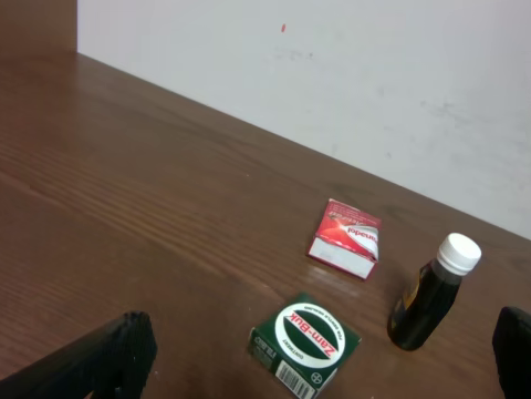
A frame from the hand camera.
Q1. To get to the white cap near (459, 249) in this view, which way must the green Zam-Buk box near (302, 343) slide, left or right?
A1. right

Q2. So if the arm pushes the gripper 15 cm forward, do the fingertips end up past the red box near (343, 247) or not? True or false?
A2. false

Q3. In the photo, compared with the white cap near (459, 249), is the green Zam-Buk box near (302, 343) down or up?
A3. down

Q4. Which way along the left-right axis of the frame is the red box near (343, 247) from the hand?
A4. right

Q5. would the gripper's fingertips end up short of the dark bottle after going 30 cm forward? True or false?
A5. false

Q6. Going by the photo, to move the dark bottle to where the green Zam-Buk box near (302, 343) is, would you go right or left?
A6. left

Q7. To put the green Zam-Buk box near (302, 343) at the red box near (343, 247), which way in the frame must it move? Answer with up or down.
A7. up

